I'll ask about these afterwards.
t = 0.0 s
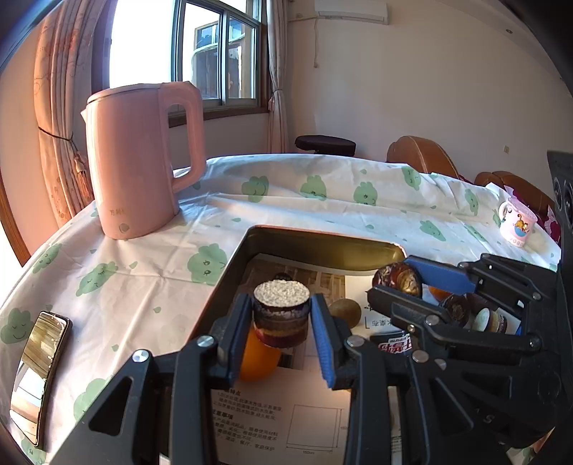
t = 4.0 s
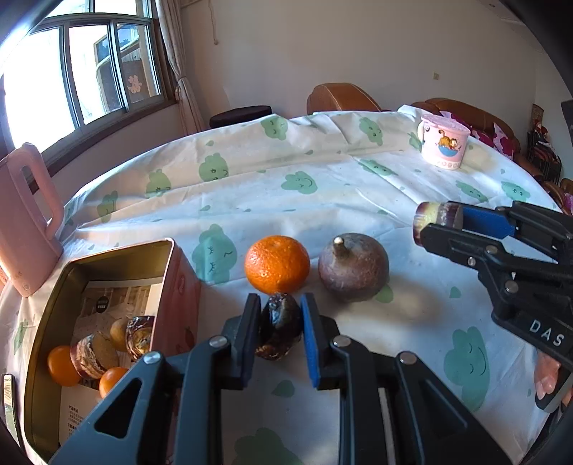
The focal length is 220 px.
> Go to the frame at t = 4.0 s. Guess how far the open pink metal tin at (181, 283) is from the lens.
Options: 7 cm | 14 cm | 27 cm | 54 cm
14 cm
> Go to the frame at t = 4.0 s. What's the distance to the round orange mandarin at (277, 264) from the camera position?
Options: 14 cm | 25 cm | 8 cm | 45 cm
14 cm
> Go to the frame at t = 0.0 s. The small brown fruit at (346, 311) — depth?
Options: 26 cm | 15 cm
15 cm
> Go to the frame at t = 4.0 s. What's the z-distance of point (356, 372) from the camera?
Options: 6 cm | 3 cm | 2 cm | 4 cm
6 cm
